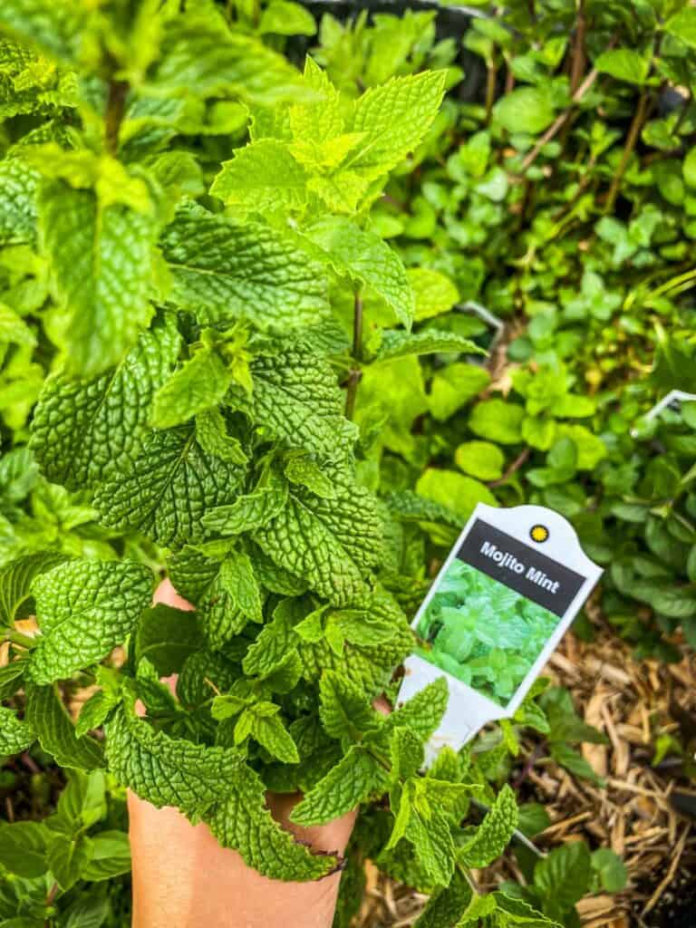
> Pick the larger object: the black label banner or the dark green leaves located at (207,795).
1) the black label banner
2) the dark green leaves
2)
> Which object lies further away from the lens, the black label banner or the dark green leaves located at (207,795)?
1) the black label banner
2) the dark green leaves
1)
